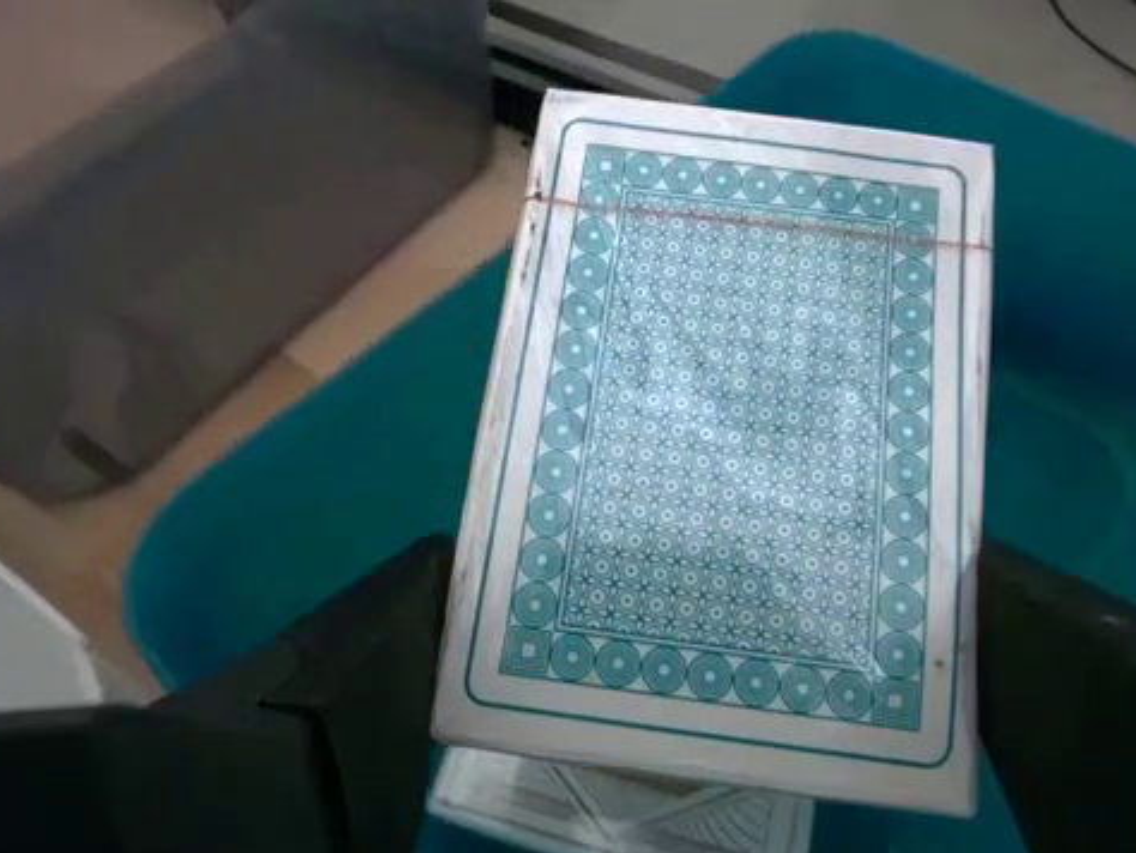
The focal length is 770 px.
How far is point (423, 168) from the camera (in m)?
0.230
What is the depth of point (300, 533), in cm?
12.8
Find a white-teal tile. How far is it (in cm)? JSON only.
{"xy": [729, 432], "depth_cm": 9.5}
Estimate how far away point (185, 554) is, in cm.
11.6
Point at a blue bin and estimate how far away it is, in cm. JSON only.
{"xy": [1122, 360], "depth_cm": 17.0}
